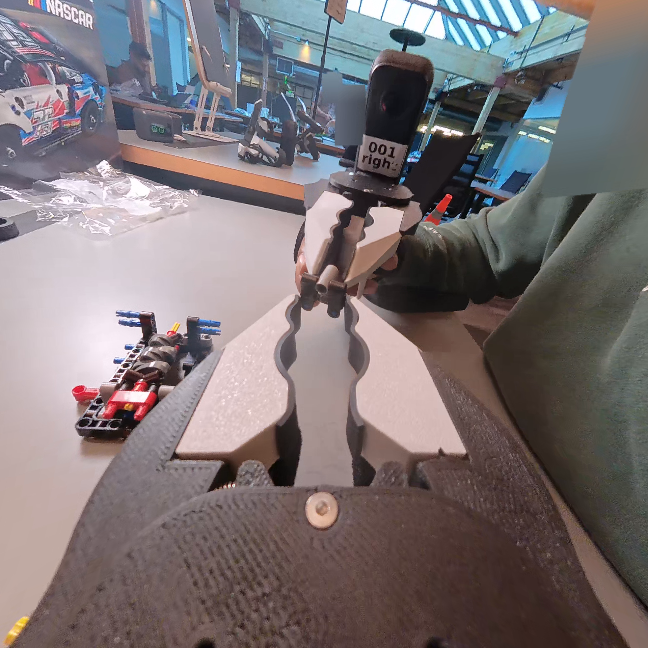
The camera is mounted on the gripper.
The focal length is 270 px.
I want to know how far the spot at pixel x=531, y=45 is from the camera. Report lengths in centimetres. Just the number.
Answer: 461.2
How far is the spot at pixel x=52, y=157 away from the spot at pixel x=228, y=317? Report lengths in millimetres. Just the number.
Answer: 445
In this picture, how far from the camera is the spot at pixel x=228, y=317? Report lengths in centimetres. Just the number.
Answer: 28.2
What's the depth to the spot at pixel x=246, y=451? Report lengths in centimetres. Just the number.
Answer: 6.4
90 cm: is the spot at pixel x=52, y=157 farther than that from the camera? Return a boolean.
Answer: False
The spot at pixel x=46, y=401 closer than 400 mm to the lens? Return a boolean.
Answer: True
